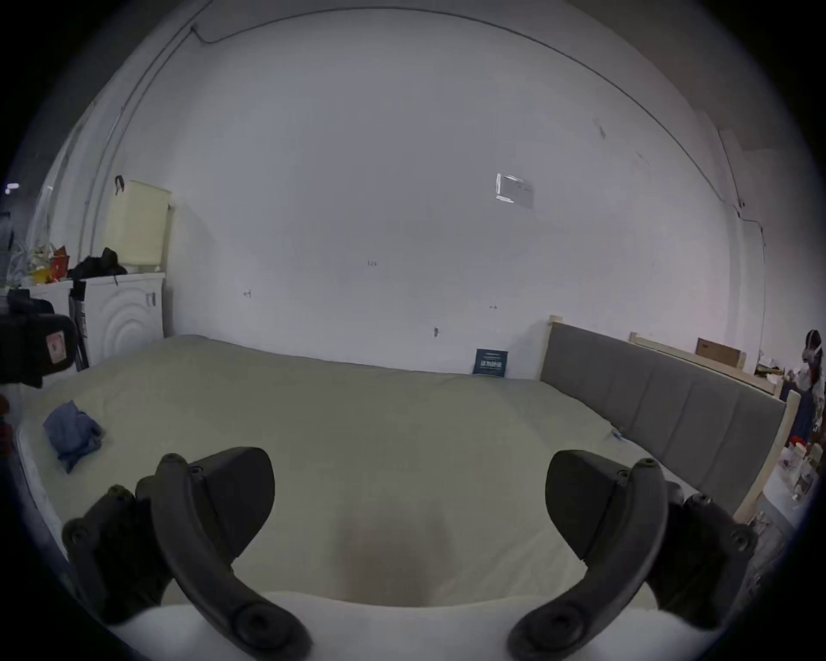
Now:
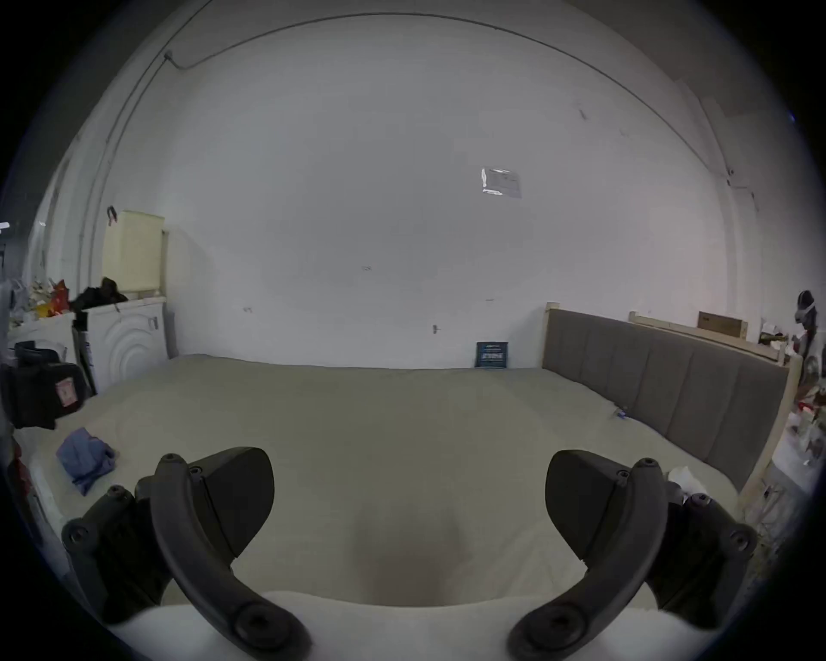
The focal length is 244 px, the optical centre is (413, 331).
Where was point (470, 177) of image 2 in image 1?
[485, 183]
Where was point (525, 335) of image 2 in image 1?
[526, 346]
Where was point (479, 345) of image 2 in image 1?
[479, 352]
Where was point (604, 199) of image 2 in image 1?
[615, 218]
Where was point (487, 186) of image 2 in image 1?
[500, 193]
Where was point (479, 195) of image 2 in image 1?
[489, 202]
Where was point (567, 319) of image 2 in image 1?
[569, 334]
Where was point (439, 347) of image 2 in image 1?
[438, 350]
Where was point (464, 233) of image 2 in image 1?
[474, 239]
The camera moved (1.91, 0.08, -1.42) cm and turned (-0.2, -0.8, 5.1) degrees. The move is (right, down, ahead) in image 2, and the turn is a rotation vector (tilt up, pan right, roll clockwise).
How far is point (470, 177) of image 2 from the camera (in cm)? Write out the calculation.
In image 1: (485, 183)
Lens distortion: too large to triangulate
Estimated depth ≈ 106.5 cm
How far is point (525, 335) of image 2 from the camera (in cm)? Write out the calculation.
In image 1: (526, 346)
Lens distortion: too large to triangulate
Estimated depth ≈ 122.5 cm
